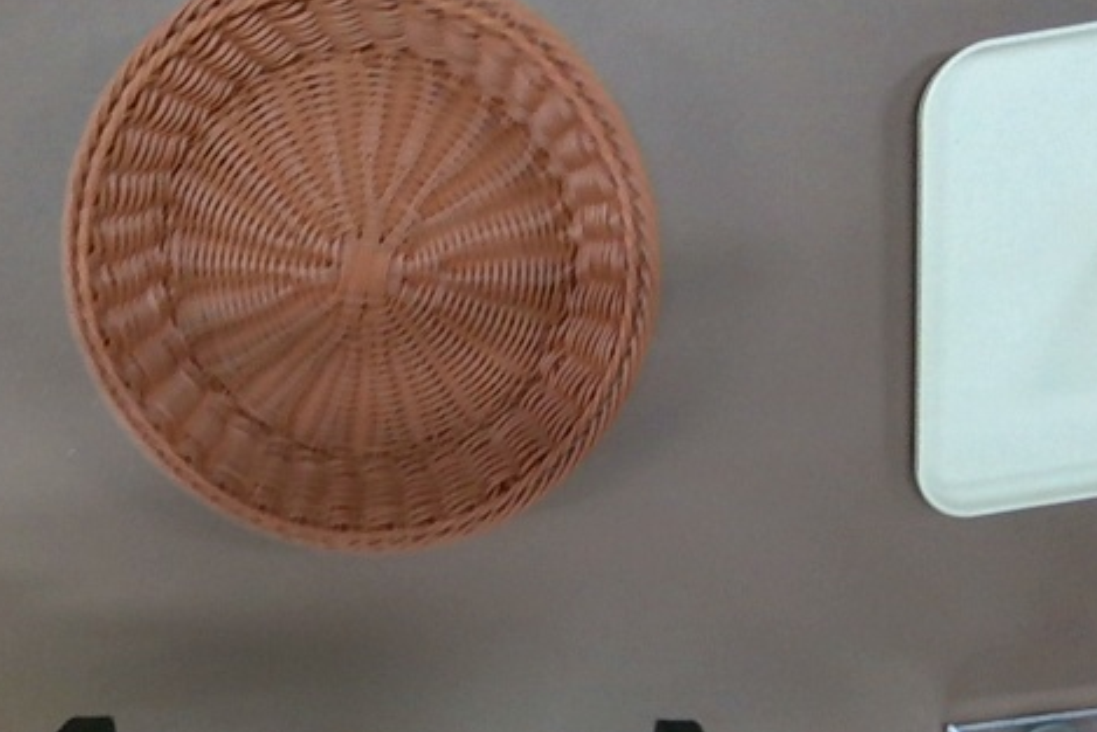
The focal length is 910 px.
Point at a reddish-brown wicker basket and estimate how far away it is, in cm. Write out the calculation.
Location: (363, 221)
Edges: (66, 251), (656, 251)
Apparent size = 656 − 66 = 590 px
Actual size ≈ 28.5 cm
Distance from the camera = focal length × actual size ÷ apparent size = 910 × 28.5 ÷ 590 = 44.0 cm
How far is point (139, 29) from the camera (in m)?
0.457
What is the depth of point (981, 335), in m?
0.512
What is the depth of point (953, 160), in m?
0.479
